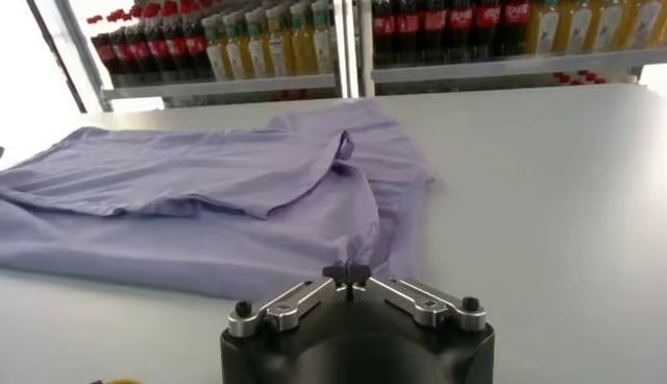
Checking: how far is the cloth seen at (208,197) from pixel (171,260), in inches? approx. 3 inches
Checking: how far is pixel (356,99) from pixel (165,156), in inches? approx. 12 inches
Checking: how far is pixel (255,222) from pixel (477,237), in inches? approx. 7 inches
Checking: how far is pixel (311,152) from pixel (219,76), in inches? approx. 35 inches
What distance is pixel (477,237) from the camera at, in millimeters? approx. 268 millimeters
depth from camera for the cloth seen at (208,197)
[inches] approx. 13 inches
